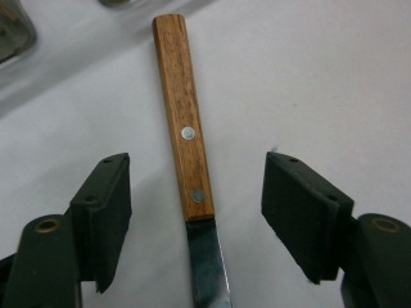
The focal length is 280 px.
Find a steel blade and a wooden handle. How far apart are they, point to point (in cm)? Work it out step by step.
Steel blade: pixel (207, 263), depth ≈ 11.5 cm
Wooden handle: pixel (182, 116), depth ≈ 12.5 cm
Gap across the image ≈ 6.3 cm
Depth gap = 12.5 − 11.5 = 1.0 cm
Straight-line distance = √(gap across the image² + depth gap²) = √(6.3² + 1.0²) = 6.4 cm
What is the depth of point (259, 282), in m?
0.118
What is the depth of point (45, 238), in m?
0.061
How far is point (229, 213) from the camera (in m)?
0.125
